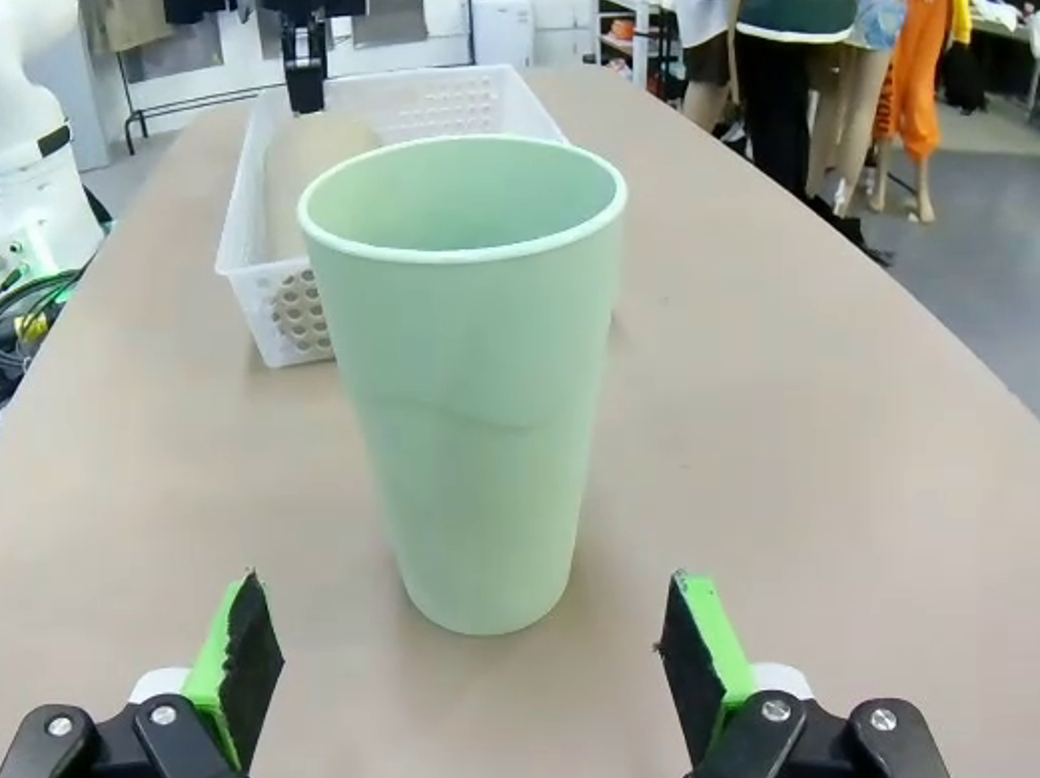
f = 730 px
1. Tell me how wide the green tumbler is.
~74 mm
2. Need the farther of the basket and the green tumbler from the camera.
the basket
